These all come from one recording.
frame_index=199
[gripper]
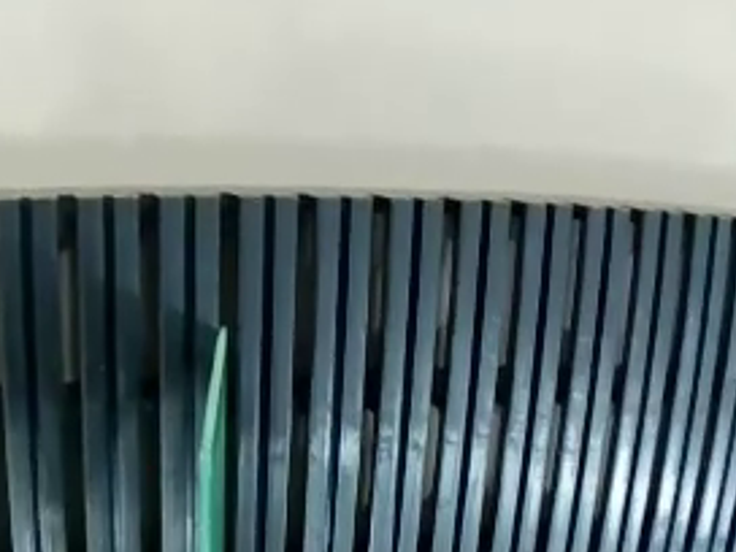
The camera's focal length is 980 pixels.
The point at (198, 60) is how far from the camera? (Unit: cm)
20.3 centimeters
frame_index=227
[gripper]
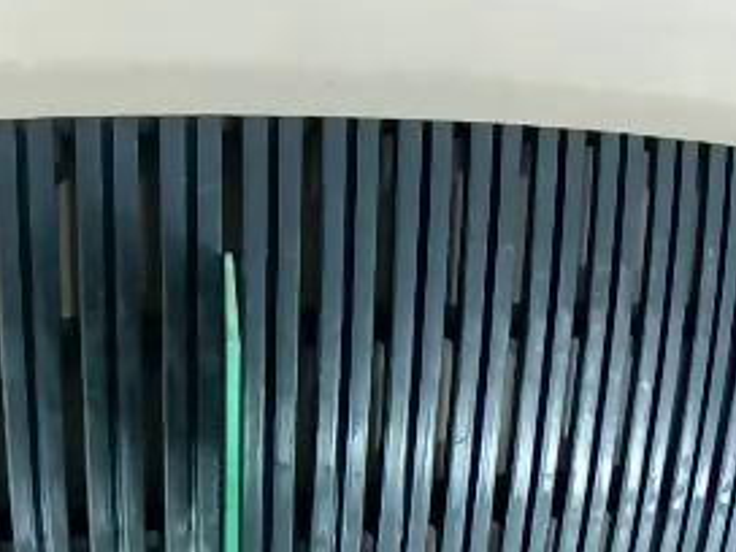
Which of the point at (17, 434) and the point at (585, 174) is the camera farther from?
the point at (585, 174)
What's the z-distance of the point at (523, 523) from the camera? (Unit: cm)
21.9 centimeters
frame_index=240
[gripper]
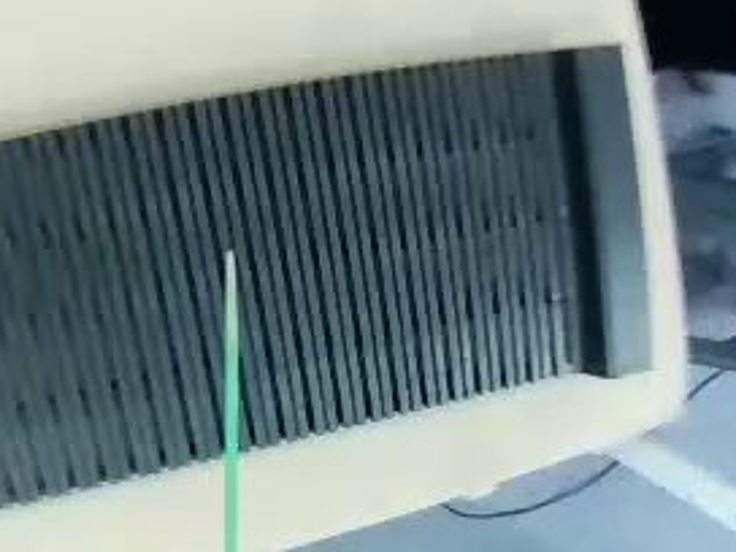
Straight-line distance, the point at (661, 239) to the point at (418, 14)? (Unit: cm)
19.6 centimeters
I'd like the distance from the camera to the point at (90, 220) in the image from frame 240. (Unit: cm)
44.3 centimeters
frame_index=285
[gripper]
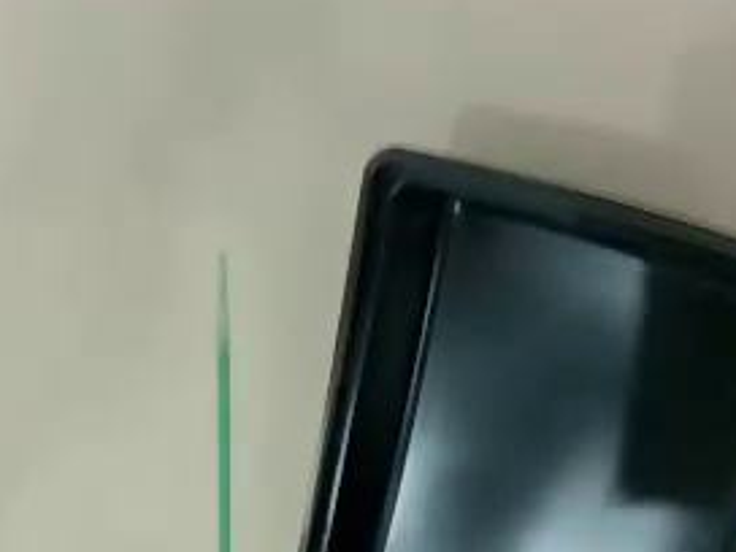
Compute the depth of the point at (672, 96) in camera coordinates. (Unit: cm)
25.6 centimeters
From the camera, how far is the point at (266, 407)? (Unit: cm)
35.8 centimeters
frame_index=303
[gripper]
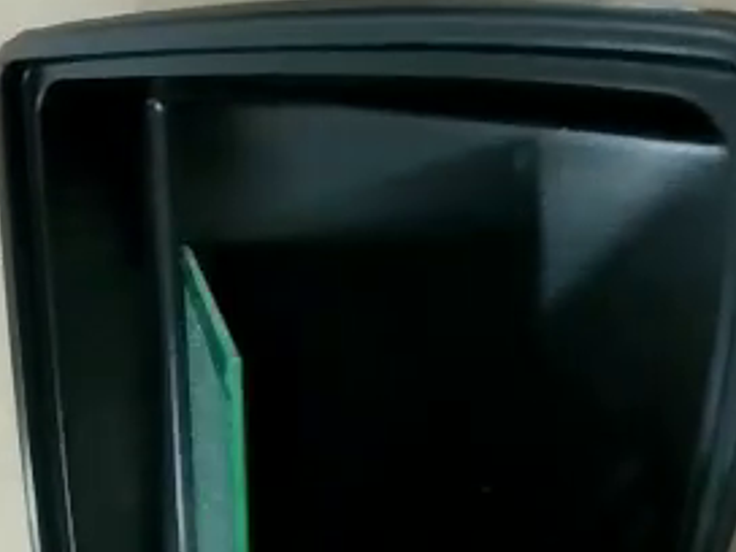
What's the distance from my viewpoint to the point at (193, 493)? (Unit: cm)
19.3 centimeters
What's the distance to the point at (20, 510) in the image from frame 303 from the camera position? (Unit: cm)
24.5 centimeters
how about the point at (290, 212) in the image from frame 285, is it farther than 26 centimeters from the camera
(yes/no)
yes
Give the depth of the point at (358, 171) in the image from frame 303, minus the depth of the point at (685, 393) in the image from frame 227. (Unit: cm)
-7.2 centimeters
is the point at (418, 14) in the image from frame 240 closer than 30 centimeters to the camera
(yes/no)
no
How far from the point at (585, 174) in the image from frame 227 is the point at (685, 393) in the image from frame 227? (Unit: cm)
6.1 centimeters
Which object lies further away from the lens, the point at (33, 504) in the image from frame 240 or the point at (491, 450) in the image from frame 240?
the point at (491, 450) in the image from frame 240
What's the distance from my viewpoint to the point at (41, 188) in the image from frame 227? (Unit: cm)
17.2 centimeters
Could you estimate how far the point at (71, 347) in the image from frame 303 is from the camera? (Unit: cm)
18.1 centimeters
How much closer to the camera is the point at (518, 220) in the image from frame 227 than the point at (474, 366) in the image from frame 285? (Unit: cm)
9.3 centimeters
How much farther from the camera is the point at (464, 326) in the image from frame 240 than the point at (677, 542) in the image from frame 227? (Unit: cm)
27.3 centimeters
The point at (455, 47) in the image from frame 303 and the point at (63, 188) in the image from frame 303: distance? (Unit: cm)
9.2 centimeters
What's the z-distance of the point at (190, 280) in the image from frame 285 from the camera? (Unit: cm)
38.2 centimeters
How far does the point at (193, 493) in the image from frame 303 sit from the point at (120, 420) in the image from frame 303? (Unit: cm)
2.2 centimeters
